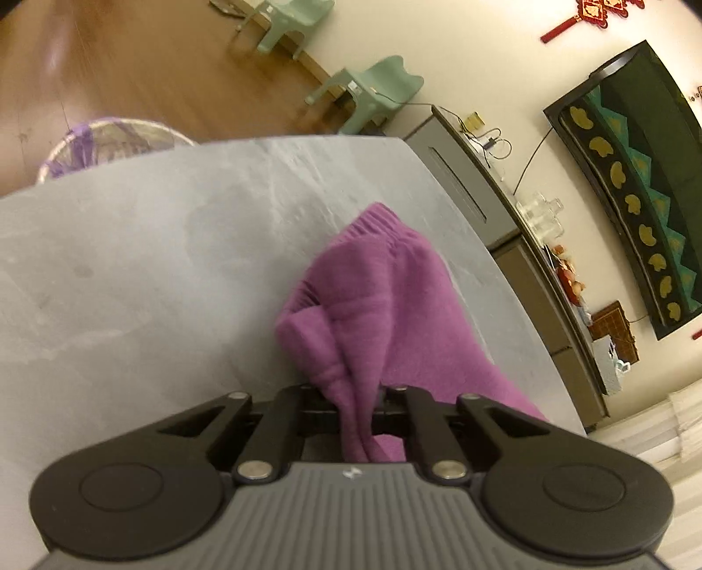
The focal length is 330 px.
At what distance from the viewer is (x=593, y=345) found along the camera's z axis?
4.257 feet

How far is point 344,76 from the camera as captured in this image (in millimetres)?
1229

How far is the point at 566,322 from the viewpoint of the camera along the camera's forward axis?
1239 millimetres

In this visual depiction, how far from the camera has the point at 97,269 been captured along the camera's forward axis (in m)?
0.10

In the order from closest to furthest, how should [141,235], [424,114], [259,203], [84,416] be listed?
1. [84,416]
2. [141,235]
3. [259,203]
4. [424,114]

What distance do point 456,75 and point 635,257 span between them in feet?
4.13

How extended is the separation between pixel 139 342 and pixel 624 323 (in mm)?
2001

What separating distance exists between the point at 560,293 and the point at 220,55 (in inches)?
71.53

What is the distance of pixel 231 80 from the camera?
3.440ft

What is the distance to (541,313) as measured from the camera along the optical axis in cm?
125.8

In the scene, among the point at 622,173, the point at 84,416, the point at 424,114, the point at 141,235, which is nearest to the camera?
the point at 84,416

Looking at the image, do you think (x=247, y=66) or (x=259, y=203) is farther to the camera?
(x=247, y=66)

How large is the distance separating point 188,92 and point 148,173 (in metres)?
1.06

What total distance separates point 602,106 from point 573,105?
14.9 cm

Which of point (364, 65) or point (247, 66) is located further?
point (364, 65)

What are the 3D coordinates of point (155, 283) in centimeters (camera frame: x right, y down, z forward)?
(-8.3, -0.6, 12.2)

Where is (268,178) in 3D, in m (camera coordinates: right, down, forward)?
(-0.055, -0.079, 0.202)

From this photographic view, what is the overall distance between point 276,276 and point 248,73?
4.779 ft

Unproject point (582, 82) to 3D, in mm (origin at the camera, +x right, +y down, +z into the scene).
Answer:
(1070, -1008, 1001)

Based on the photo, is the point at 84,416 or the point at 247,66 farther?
the point at 247,66

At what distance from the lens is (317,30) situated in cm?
143.9

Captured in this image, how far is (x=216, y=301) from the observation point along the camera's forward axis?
0.459ft

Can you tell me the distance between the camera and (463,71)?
4.121 feet
